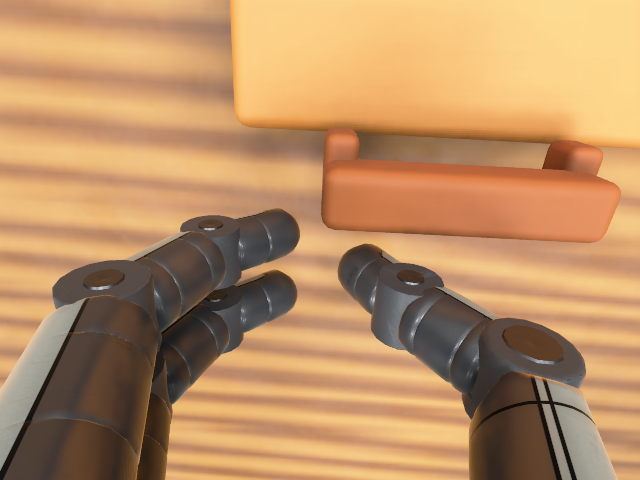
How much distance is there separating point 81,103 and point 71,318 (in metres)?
0.14

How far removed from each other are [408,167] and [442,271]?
108 mm

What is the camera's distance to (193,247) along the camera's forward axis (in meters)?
0.09

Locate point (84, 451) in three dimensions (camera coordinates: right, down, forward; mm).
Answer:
(-27, 24, 43)

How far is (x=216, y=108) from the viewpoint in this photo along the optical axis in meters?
0.16

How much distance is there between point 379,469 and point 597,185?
0.800ft

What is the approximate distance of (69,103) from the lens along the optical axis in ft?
0.53

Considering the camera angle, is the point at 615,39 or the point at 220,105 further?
the point at 220,105

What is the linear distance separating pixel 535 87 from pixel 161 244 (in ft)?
0.38

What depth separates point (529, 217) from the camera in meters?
0.10

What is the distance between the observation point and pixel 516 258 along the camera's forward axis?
192 mm

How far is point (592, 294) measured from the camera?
0.20m

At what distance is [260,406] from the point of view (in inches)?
9.41

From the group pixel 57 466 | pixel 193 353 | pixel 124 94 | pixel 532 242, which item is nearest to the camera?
pixel 57 466

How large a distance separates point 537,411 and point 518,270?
0.15 meters

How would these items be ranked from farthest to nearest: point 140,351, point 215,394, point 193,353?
1. point 215,394
2. point 193,353
3. point 140,351

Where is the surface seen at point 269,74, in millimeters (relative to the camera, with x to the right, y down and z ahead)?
(-15, -50, 114)

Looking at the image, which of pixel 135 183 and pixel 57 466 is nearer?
pixel 57 466

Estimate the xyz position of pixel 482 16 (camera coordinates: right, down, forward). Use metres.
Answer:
(0.046, -0.064, 0.107)

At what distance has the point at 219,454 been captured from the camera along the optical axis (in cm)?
25.9

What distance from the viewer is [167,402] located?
0.09 metres

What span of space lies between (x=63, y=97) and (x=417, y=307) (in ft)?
0.56
